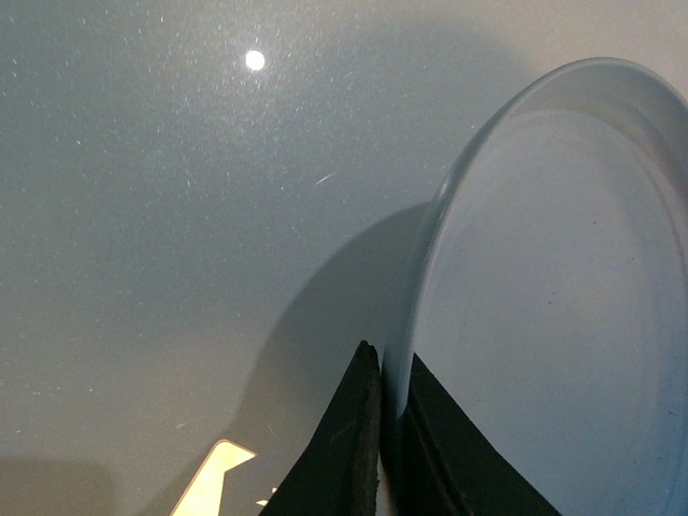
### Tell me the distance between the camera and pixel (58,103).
0.13 m

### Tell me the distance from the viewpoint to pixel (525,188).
0.14 m

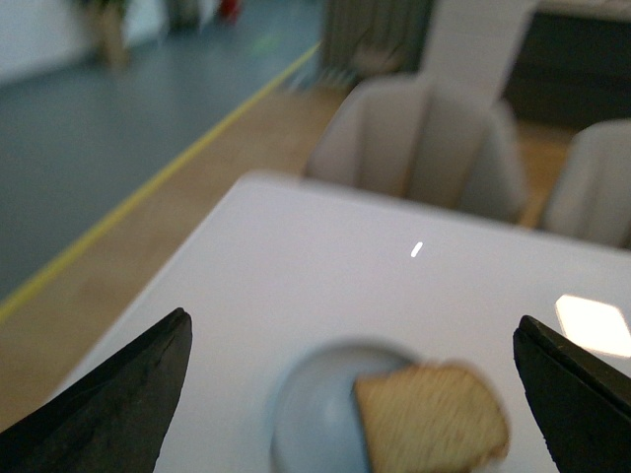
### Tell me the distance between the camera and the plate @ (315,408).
0.42 m

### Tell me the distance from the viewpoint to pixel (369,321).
0.53 m

